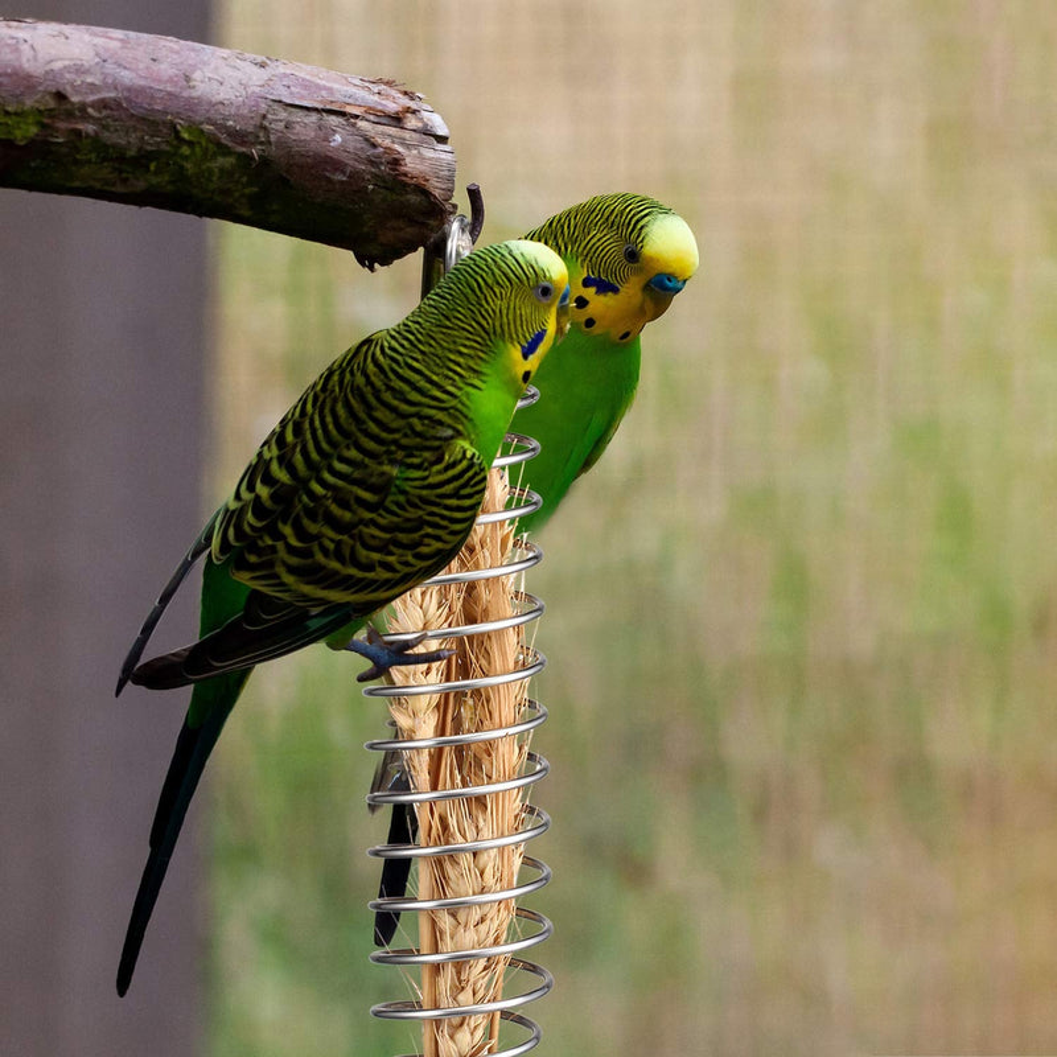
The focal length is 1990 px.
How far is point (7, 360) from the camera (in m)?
0.58
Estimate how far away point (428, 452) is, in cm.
41.7
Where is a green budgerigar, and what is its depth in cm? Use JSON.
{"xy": [350, 505], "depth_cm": 41.7}
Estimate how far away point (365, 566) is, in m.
0.41
